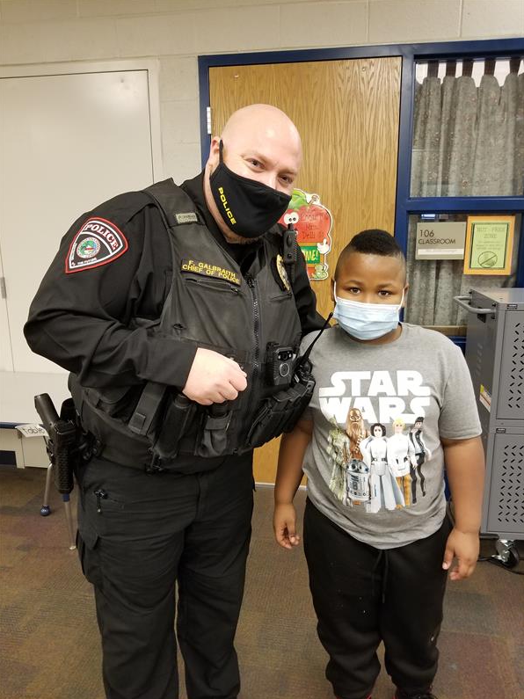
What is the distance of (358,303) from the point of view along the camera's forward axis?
120cm

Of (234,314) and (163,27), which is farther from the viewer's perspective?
(163,27)

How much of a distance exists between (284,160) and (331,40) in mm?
1756

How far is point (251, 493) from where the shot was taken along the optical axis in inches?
56.5

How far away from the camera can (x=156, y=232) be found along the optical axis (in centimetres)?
110

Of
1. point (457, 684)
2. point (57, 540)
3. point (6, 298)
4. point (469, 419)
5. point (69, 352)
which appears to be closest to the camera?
point (69, 352)

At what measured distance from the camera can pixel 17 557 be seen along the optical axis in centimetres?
237

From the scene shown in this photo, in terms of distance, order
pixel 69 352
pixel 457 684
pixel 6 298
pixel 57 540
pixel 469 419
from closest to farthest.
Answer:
pixel 69 352 → pixel 469 419 → pixel 457 684 → pixel 57 540 → pixel 6 298

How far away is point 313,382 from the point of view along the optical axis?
48.2 inches

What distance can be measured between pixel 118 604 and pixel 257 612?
0.93m

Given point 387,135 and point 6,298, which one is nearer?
point 387,135

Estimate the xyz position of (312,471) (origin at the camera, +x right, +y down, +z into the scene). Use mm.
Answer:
(137, 331, 1365)

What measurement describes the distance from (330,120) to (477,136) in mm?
758

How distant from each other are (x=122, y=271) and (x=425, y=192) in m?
2.08

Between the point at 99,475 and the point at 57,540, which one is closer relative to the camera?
the point at 99,475

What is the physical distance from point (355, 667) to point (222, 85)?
258cm

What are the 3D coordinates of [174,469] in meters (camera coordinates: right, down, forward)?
(-0.21, 0.28, 1.18)

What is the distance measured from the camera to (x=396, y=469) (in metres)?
1.21

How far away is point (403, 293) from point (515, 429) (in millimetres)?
1318

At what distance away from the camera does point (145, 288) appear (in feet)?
3.57

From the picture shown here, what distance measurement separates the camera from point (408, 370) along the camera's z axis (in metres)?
1.20

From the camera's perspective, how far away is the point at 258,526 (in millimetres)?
2622

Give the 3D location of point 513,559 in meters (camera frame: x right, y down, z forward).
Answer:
(1.15, 0.96, 2.29)
